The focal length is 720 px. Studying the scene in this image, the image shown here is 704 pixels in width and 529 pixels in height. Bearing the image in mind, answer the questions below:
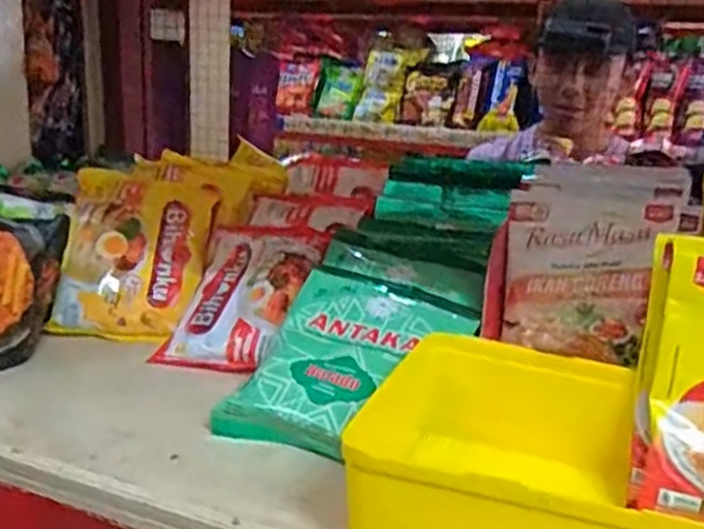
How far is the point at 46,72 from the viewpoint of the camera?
0.691 meters

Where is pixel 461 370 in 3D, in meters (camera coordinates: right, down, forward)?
(0.058, 0.056, 0.382)

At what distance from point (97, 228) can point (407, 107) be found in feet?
4.423

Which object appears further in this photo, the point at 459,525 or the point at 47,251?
the point at 47,251

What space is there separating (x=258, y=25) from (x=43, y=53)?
132.0cm

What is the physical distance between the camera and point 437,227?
21.70 inches

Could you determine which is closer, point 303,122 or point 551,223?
point 551,223

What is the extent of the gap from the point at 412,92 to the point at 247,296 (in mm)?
1403

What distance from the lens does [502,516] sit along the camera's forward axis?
0.284m

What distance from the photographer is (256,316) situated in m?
0.506

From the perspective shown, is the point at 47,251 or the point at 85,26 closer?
the point at 47,251

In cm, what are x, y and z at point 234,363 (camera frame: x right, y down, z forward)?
(-7.9, 6.7, 48.6)

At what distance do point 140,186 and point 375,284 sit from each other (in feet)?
0.773

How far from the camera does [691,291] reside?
32.9 centimetres

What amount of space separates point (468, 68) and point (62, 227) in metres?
1.457

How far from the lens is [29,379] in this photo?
475 millimetres

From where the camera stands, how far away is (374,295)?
1.479ft

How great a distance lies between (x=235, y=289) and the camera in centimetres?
52.9

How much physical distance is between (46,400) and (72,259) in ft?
0.427

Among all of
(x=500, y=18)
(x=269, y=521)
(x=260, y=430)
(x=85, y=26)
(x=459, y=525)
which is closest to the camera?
(x=459, y=525)

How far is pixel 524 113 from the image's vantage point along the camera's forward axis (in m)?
1.721

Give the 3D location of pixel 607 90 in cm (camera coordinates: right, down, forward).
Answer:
(43.9, -29.9, 124.1)

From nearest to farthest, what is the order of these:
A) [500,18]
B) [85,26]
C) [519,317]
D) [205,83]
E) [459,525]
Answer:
1. [459,525]
2. [519,317]
3. [85,26]
4. [205,83]
5. [500,18]
